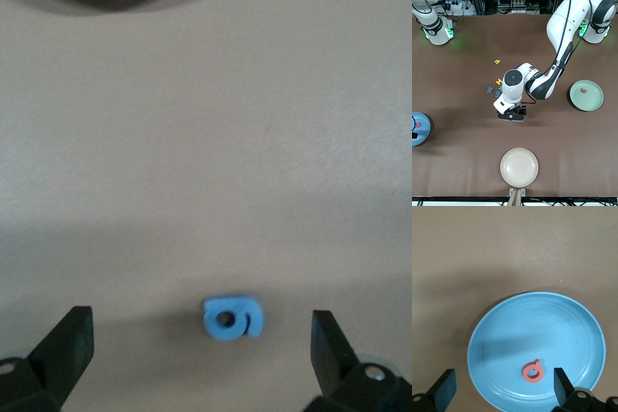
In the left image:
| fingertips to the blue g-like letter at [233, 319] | 51 millimetres |
